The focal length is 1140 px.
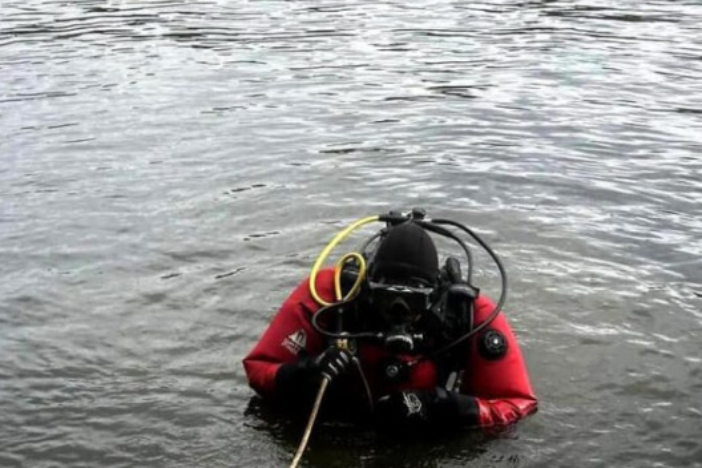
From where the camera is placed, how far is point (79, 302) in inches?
336

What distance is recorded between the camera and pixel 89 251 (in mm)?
9419

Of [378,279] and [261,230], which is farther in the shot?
[261,230]

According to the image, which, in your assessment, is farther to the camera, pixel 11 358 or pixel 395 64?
pixel 395 64

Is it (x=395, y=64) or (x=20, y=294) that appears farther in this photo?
(x=395, y=64)

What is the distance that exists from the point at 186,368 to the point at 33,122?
588 cm

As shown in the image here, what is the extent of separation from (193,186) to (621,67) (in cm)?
637

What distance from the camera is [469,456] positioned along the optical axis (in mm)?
6601

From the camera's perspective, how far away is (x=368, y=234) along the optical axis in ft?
32.1

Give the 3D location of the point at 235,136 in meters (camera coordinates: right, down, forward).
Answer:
(-1.22, -1.04, 12.16)

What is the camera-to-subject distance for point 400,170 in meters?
11.2

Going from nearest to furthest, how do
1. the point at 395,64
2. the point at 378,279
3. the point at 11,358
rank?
the point at 378,279 < the point at 11,358 < the point at 395,64

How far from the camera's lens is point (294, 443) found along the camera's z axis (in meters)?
6.72

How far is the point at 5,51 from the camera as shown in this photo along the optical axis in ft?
49.9

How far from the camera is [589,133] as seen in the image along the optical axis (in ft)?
40.1

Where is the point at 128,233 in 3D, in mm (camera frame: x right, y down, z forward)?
(-1907, -6, 9785)

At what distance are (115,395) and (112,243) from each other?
8.32 ft

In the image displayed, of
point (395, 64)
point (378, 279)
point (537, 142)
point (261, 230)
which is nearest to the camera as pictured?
point (378, 279)

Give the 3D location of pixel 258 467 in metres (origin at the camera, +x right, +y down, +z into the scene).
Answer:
(-0.53, 1.33, 6.51)

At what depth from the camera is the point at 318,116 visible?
12.8 m

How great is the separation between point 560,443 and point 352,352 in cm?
140

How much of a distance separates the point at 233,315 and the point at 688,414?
3.29 metres

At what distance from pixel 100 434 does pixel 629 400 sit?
3293 millimetres
